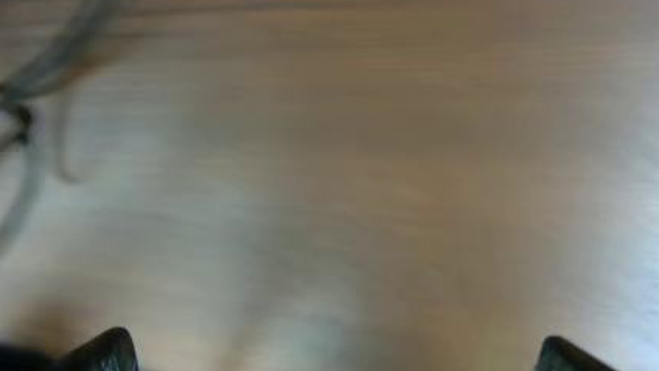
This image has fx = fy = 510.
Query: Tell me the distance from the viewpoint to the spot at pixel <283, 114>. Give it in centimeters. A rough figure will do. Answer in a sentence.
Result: Along the camera's viewing axis, the spot at pixel <283, 114> is 21 cm out.
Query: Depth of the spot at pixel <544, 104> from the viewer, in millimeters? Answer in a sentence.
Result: The spot at pixel <544, 104> lies at roughly 172 mm from the camera.
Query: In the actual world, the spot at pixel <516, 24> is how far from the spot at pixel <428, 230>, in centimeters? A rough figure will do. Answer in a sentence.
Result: The spot at pixel <516, 24> and the spot at pixel <428, 230> are 10 cm apart.
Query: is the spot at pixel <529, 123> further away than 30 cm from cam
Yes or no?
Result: No.
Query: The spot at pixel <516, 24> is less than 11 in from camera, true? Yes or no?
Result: Yes.
